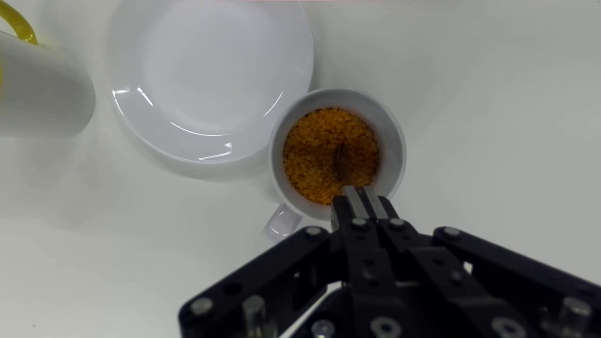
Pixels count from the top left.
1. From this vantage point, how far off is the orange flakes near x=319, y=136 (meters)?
I'd estimate 0.209 m.
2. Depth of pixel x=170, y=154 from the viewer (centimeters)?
Estimated at 29.7 cm.
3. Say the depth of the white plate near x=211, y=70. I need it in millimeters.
The depth is 302 mm.
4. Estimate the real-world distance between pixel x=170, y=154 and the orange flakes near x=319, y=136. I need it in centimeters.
Estimated: 15.8 cm.
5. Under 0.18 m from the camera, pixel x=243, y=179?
no
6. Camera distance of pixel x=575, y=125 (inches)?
Approximately 11.6 in.
